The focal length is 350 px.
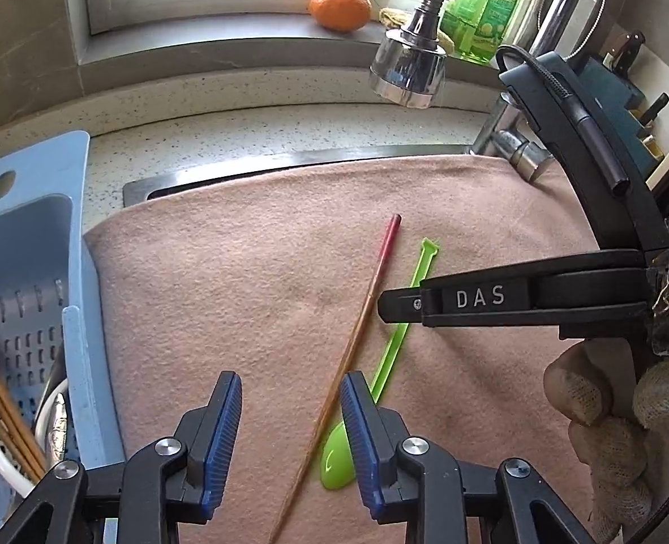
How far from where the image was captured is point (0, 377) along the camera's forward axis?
130 mm

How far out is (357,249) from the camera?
227 millimetres

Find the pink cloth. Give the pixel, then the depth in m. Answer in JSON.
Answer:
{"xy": [242, 266], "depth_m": 0.199}

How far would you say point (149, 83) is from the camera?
0.28 meters

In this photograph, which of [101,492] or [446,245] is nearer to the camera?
[101,492]

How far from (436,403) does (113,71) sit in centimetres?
39.8

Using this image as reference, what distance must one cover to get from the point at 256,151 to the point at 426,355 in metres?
0.24

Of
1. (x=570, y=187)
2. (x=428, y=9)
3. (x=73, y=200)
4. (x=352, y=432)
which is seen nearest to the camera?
(x=352, y=432)

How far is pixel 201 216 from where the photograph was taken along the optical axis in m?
0.21

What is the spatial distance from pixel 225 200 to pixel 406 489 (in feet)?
0.67

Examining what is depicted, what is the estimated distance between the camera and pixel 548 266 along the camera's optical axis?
88 millimetres

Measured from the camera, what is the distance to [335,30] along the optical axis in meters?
0.36

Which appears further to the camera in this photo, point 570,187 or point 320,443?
point 570,187

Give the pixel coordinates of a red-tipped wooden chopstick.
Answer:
(344,368)

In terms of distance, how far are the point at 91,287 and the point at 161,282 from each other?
42 mm

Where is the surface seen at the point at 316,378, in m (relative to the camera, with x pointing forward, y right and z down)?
(0.174, -0.009, 0.055)

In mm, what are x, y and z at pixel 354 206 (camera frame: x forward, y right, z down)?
(249, 15, -47)

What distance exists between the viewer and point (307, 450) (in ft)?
0.50

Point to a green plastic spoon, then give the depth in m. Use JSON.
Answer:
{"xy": [389, 345], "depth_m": 0.194}

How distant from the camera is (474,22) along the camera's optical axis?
1.294ft
